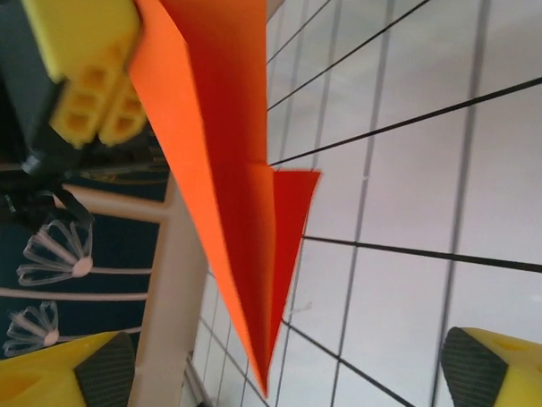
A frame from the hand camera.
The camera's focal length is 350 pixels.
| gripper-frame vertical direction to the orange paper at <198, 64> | Up. |
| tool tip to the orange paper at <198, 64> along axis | 2.5 inches. |
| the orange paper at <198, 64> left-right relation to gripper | Left. |
